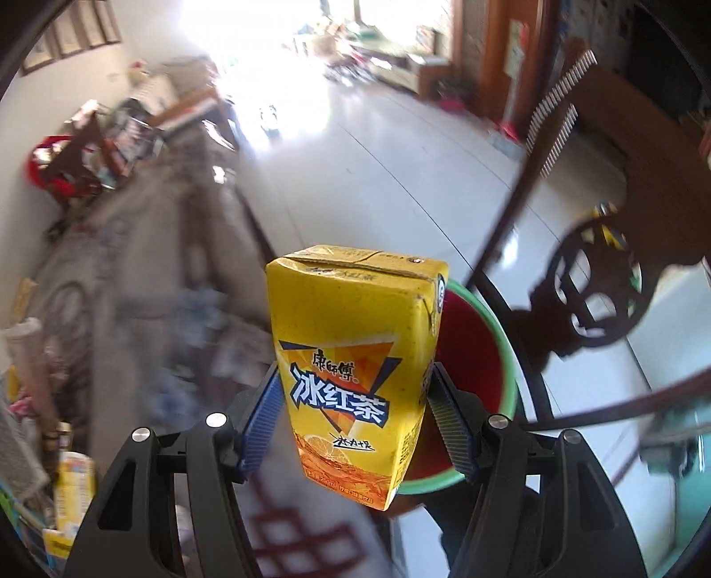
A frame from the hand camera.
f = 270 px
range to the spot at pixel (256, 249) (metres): 0.288
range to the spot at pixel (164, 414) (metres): 0.185
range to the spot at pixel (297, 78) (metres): 2.470
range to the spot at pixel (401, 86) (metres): 2.001
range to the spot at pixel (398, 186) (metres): 1.336
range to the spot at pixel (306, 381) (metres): 0.096
